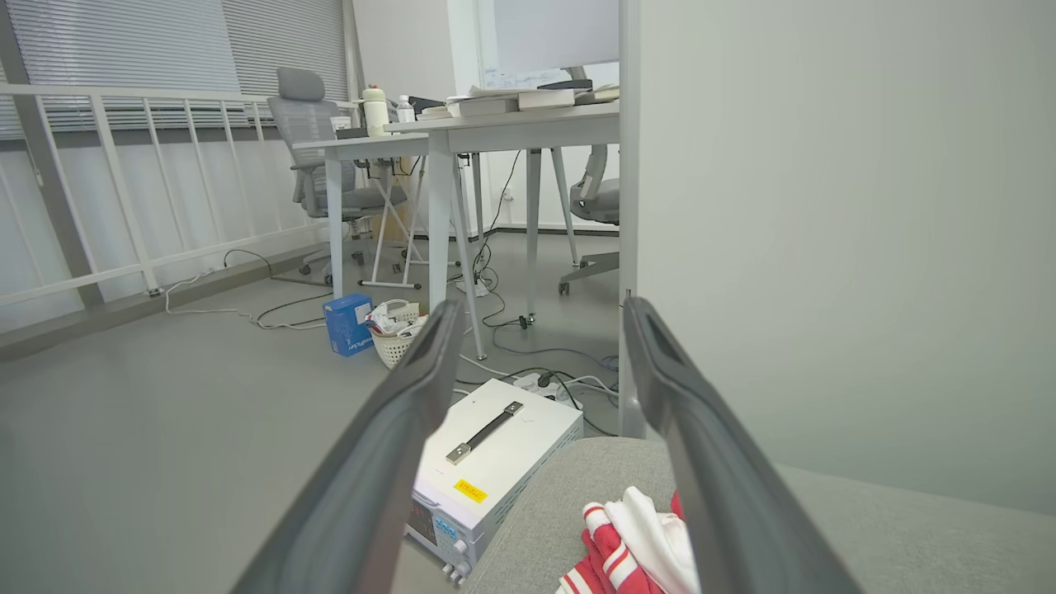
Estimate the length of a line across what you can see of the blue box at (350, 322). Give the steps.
Actual size ≈ 21.3 cm
Edges: (344, 296), (358, 352)
Apparent size = √((358 - 344)² + (352 - 296)²) = 58 px
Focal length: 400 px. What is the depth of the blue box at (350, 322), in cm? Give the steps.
Distance from the camera = focal length · actual size / apparent size = 400 · 21.3 / 58 = 146.9 cm
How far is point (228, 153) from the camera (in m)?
2.311
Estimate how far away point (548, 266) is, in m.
2.383
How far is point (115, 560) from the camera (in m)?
0.748
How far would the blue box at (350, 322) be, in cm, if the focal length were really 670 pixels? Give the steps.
Distance from the camera = focal length · actual size / apparent size = 670 · 21.3 / 58 = 246.1 cm
